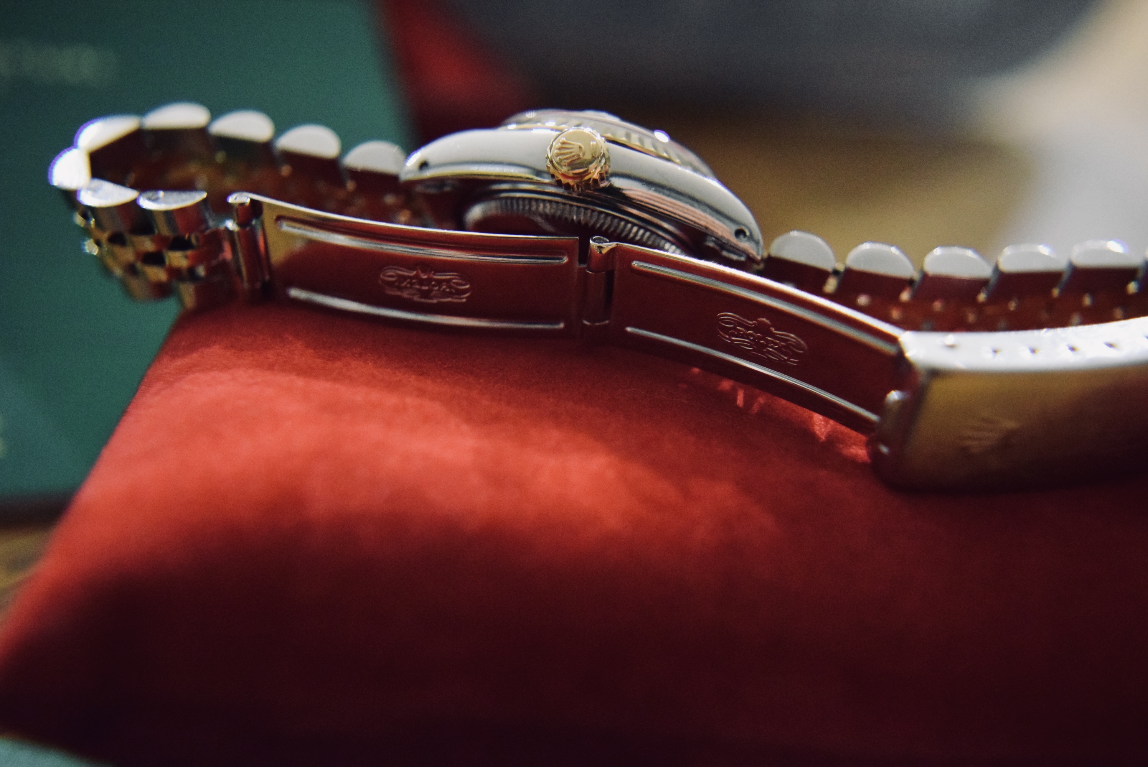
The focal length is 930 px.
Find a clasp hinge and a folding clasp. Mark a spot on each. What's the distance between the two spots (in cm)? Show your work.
Clasp hinge: pixel (597, 289), depth ≈ 8.1 cm
Folding clasp: pixel (423, 271), depth ≈ 8.1 cm
Offset in the image plane ≈ 1.5 cm
Depth offset = 8.1 − 8.1 = 0.0 cm
Straight-line distance = √(offset in the image plane² + depth offset²) = √(1.5² + 0.0²) = 1.5 cm
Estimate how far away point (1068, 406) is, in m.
0.070
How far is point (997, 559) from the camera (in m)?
0.073
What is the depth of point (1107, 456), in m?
0.076
